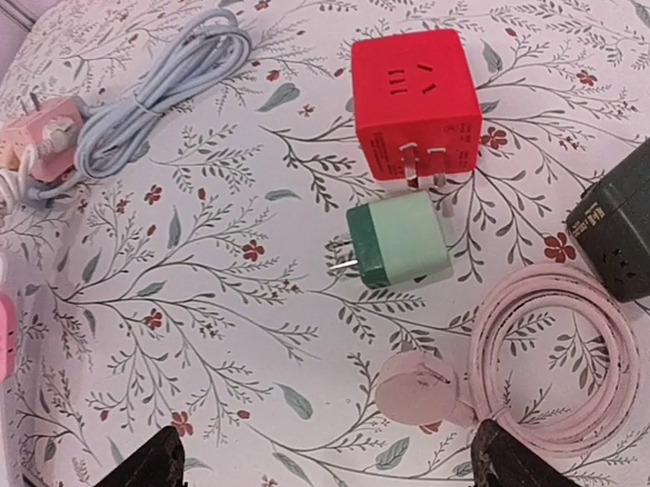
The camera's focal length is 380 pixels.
> If you traced a finger across the picture starting from its left side, would it hit the black adapter after the green plug?
yes
> To help a person at the camera spot the green plug, should I tell them it's right or left of the black adapter?
left
